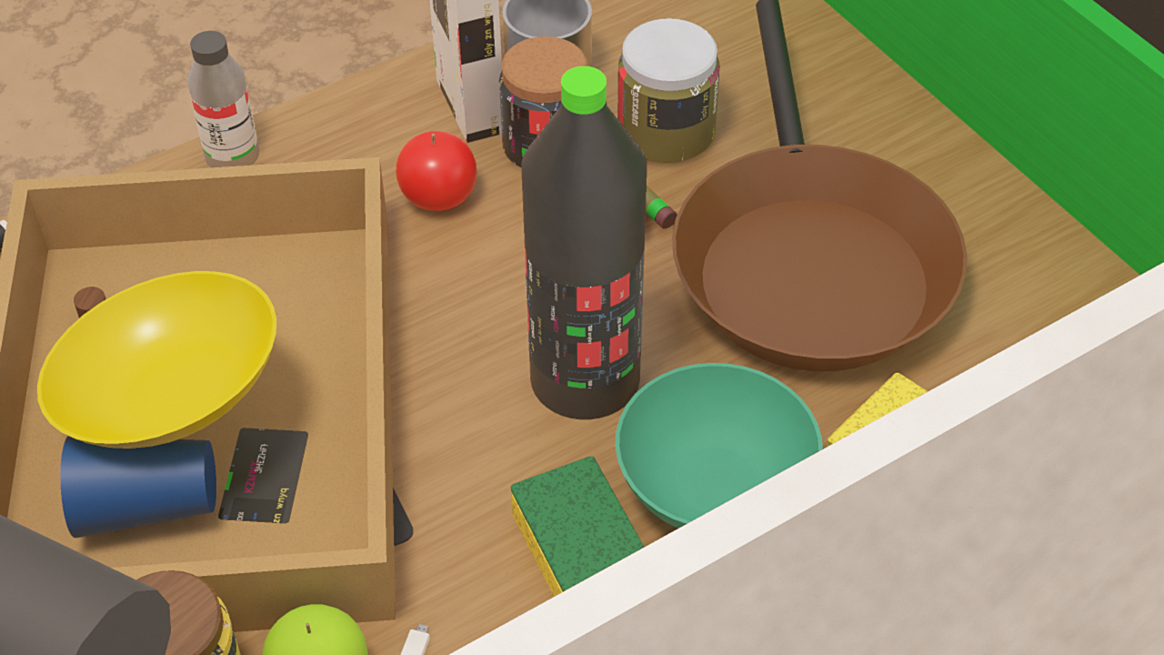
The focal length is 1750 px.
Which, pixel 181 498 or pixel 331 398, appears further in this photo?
pixel 331 398

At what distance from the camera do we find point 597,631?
2.192ft

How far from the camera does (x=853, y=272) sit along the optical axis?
4.811 ft

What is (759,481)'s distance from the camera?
1.33 meters

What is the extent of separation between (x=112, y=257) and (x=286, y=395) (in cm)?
22.2

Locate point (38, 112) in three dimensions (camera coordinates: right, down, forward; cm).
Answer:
(-82.9, -32.8, 267.1)

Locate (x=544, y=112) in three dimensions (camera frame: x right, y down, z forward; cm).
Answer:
(-3.2, -18.3, 148.8)

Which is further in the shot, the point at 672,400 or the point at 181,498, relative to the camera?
the point at 672,400

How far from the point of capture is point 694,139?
153.9 cm

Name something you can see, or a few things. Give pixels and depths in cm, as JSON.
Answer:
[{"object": "bottle", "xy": [221, 104], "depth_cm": 149.2}, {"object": "card", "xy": [264, 476], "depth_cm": 133.3}]

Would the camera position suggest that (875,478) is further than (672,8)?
No

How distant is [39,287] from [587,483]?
505 mm

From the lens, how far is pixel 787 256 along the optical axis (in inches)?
58.23

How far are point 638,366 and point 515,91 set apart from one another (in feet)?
0.91

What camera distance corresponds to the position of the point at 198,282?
1.35 metres

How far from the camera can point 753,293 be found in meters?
1.45

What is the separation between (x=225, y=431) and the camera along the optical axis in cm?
136.2

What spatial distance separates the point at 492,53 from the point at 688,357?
0.32 meters
